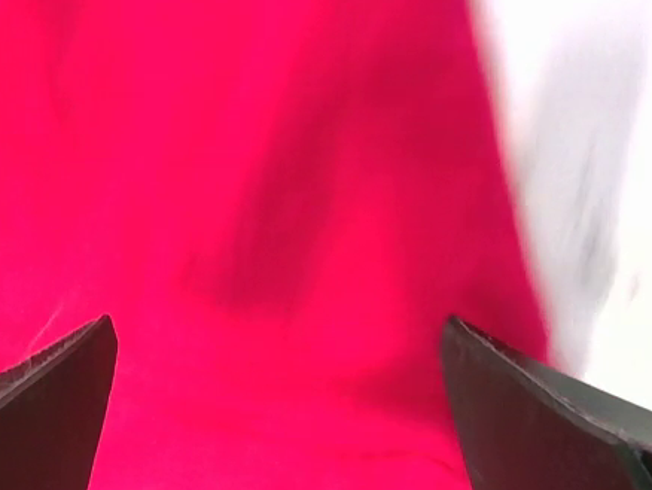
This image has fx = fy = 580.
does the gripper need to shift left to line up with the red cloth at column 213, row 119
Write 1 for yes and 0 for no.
1
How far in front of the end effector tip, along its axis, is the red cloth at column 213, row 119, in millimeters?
44 mm
